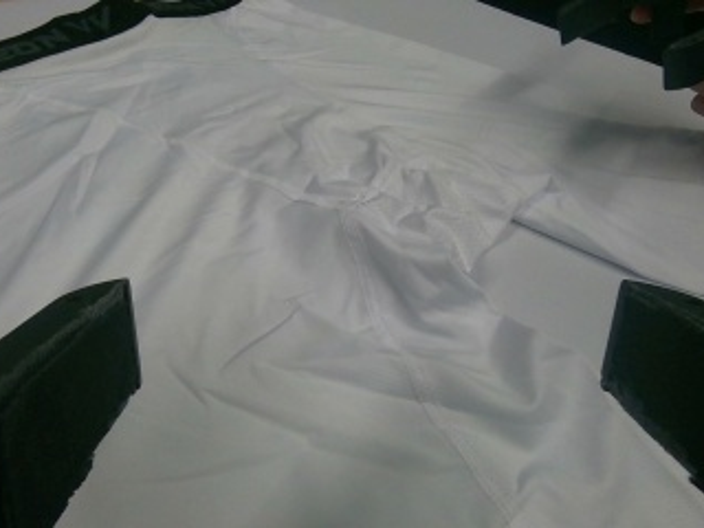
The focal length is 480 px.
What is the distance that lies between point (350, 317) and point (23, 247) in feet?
0.44

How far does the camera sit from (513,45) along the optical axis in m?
0.46

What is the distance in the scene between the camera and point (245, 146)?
10.01 inches

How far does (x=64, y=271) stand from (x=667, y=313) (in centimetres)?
18.9

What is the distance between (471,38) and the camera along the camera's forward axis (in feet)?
1.47

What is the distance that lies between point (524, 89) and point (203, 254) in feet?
1.00

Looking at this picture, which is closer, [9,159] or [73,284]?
[73,284]

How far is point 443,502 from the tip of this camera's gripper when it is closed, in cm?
7.8

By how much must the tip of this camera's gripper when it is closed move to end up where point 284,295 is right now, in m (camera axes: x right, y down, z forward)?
(-0.031, 0.006, 0.077)

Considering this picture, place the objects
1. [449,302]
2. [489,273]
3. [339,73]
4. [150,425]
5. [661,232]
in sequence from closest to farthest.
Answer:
[150,425] → [449,302] → [489,273] → [661,232] → [339,73]

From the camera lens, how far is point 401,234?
8.48 inches

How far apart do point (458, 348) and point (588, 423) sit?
0.05 meters

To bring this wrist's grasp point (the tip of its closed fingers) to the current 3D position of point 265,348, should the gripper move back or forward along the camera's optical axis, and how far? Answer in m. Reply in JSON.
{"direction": "forward", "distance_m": 0.059}

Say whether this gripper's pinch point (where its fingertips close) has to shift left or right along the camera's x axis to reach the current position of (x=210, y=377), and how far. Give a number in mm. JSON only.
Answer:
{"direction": "left", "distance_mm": 53}

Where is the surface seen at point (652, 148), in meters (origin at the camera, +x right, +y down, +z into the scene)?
(0.214, -0.083, 0.350)

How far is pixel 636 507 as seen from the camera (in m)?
0.16

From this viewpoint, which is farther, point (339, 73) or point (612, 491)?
point (339, 73)

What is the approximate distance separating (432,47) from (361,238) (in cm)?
27.1

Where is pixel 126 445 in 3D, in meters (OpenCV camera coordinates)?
(-0.068, 0.054, 0.139)

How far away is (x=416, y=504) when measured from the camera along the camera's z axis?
14.4cm

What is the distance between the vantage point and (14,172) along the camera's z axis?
8.26 inches

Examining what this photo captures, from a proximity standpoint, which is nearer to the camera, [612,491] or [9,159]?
[612,491]

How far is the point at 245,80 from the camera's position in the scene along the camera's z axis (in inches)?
12.14

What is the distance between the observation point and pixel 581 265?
0.805 ft

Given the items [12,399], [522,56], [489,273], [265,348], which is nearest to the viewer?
[12,399]

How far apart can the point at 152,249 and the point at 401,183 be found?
4.94 inches

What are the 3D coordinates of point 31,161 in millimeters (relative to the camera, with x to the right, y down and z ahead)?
(-152, -49, 217)
